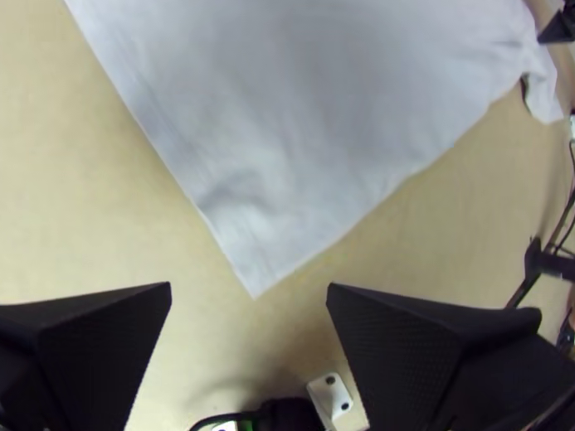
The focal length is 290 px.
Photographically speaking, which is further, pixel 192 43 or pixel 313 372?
pixel 313 372

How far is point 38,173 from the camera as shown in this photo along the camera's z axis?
13.8cm

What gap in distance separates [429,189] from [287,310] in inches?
5.72

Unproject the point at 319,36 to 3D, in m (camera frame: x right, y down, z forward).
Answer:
(0.027, -0.129, 0.179)

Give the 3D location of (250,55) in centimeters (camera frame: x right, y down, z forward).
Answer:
(-2.2, -10.6, 16.8)

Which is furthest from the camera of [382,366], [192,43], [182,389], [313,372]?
[313,372]

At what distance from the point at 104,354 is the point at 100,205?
12.8cm

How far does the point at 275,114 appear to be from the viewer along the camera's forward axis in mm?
176

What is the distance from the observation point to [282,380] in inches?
7.72

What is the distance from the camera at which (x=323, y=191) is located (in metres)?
0.19

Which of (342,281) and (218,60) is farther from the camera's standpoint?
(342,281)

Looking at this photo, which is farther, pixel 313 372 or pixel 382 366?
pixel 313 372

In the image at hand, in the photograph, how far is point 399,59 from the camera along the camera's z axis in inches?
7.76

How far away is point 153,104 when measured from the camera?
0.16 meters

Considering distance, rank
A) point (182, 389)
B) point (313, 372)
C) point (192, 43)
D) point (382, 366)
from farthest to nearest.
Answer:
point (313, 372) > point (182, 389) > point (192, 43) > point (382, 366)

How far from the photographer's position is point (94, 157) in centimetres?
14.9

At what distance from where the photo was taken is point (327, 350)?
0.20m

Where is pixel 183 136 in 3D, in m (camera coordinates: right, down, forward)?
(-0.063, -0.049, 0.163)

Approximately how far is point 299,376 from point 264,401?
0.04 meters

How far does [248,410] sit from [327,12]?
0.32 m

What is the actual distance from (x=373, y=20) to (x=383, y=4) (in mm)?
28

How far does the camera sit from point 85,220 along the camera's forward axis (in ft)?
0.50

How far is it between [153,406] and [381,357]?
19.8 centimetres
